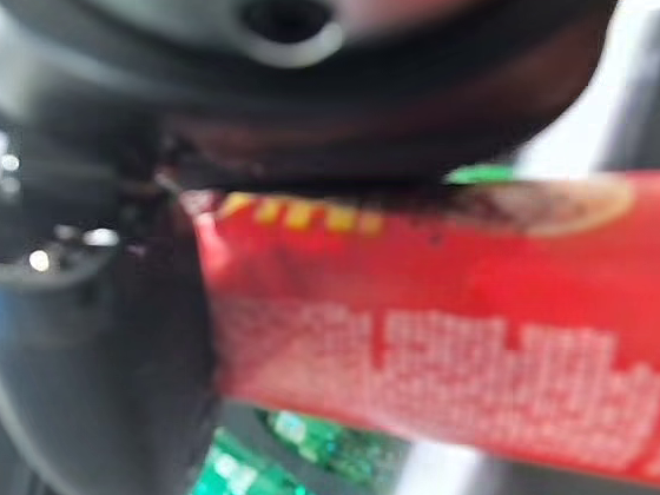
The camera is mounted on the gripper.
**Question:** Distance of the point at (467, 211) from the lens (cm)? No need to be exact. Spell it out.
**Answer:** Eight centimetres

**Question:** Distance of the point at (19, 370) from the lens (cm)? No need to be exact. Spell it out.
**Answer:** Six centimetres

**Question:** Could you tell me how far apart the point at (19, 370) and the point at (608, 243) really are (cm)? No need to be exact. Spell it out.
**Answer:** Eleven centimetres

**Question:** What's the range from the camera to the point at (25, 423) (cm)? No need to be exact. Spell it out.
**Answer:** Six centimetres

